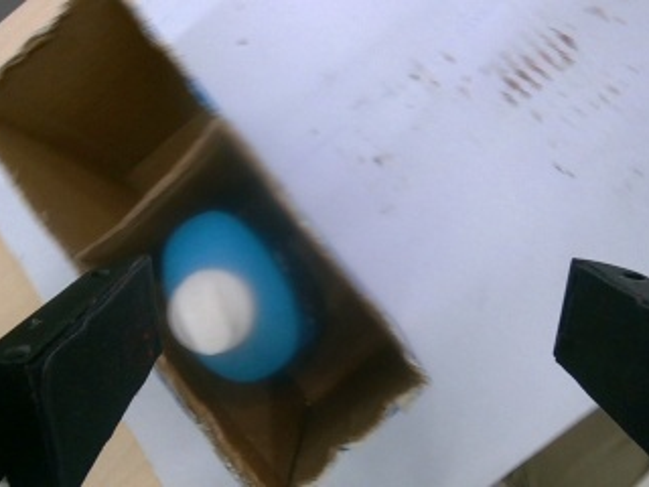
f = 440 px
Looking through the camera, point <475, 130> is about 36cm away.
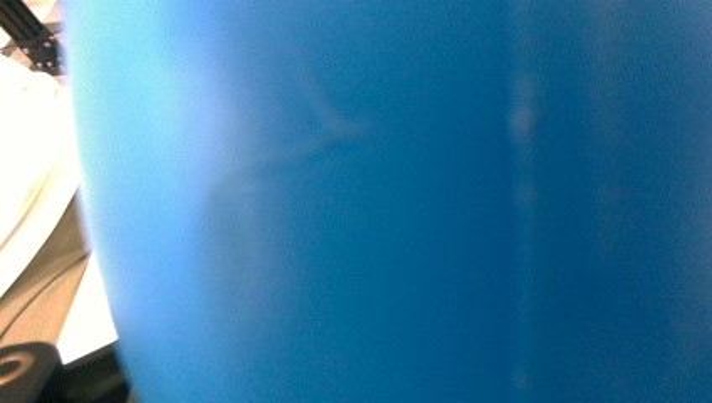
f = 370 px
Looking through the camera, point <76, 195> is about 35cm away.
